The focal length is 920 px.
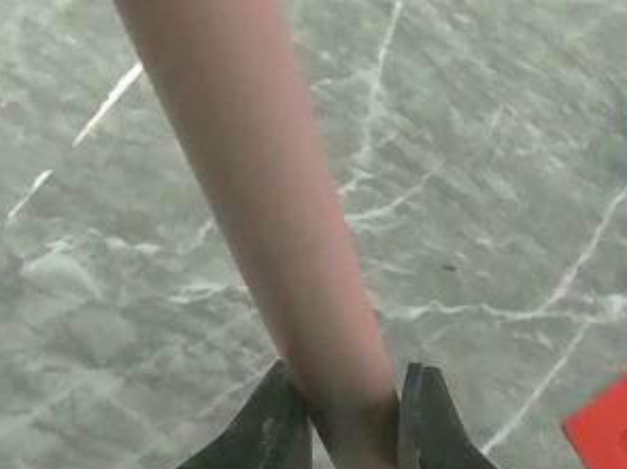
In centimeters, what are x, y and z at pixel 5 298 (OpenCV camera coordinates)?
(-9.3, 2.0, 29.1)

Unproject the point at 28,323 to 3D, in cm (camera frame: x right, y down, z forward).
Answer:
(-8.6, 2.8, 29.0)

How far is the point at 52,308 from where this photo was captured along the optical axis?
0.296 m

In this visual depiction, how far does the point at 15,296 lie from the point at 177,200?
69 millimetres

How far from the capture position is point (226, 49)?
0.088 meters

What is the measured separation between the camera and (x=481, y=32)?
1.545 ft

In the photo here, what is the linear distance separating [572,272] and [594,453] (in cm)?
8.7

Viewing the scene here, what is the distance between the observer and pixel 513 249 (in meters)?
0.406

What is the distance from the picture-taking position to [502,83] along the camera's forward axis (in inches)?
18.08

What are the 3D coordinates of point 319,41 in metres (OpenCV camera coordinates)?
(0.004, -0.085, 0.411)

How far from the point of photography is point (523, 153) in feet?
1.447

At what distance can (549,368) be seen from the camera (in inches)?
15.04

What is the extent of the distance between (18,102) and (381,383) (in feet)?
0.760

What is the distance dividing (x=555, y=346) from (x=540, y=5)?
0.706 feet

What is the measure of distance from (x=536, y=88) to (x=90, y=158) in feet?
0.802

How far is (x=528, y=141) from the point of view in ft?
1.471

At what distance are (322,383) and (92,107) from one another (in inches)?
9.24

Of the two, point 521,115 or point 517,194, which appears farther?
point 521,115

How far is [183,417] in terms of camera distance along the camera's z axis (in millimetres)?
298
